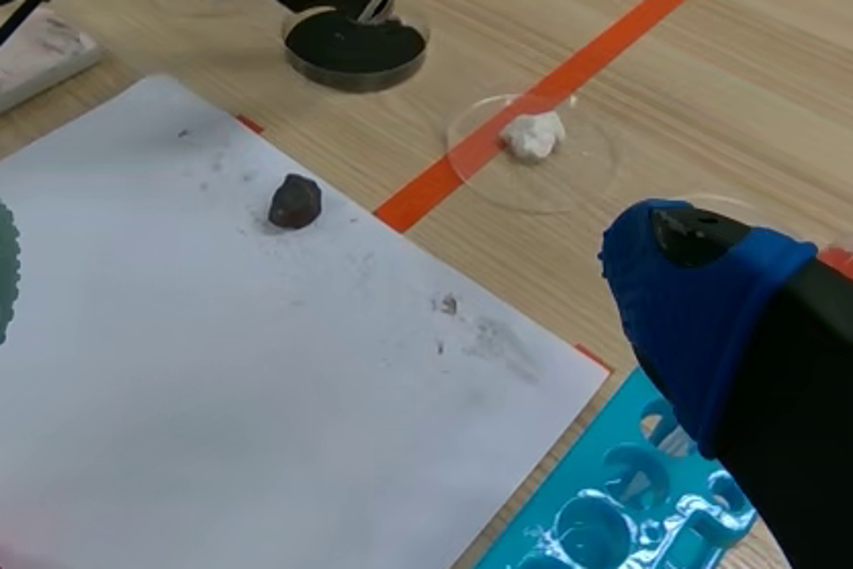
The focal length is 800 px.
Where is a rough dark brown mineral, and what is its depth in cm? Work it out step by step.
Position in the image: (295, 205)
Edge pixels: (294, 174), (294, 228)
Size in pixels = 228 - 174 = 54 px
Real size ≈ 2.6 cm
Distance from the camera = focal length · real size / size in pixels = 800 · 2.6 / 54 = 38.5 cm
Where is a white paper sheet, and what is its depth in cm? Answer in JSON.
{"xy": [236, 436], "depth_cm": 31.7}
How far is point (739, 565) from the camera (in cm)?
29.0
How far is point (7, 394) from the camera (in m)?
0.326
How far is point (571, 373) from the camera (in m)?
0.342
